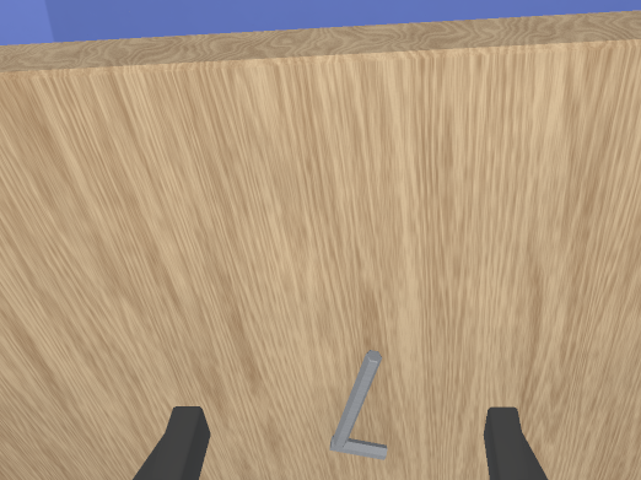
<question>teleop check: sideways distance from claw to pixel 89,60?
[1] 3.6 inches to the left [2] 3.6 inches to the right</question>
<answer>1</answer>
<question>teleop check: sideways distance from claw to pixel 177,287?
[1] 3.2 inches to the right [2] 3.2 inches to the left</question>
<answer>2</answer>
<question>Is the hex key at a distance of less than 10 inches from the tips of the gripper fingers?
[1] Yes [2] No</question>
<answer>1</answer>
